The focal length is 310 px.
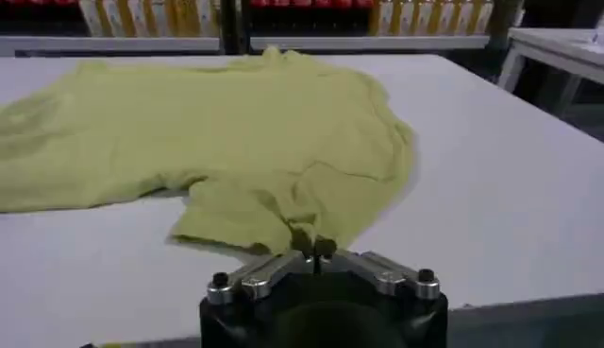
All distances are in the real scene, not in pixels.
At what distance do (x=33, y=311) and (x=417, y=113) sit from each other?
0.39m

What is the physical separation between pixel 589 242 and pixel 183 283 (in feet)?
0.94

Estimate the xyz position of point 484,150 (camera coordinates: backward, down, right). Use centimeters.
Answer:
(-31.9, -3.0, 18.4)

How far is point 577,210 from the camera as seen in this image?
0.836ft

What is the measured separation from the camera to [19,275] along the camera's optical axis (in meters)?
0.19

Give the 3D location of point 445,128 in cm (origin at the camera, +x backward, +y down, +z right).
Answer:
(-35.4, -5.9, 15.9)

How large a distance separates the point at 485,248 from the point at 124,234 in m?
0.25

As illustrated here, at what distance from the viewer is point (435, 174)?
285 millimetres

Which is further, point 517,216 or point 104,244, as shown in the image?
point 517,216

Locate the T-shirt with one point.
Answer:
(236, 123)

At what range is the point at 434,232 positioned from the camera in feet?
0.75

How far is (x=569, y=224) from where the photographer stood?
0.792 feet

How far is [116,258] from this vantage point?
199mm

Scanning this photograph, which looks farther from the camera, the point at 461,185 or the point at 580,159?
the point at 580,159

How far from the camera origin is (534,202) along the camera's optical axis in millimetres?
260

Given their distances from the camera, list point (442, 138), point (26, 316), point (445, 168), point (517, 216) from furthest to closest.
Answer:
point (442, 138) > point (445, 168) > point (517, 216) > point (26, 316)

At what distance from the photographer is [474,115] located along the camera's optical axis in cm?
38.2

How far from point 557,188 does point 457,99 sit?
0.18m
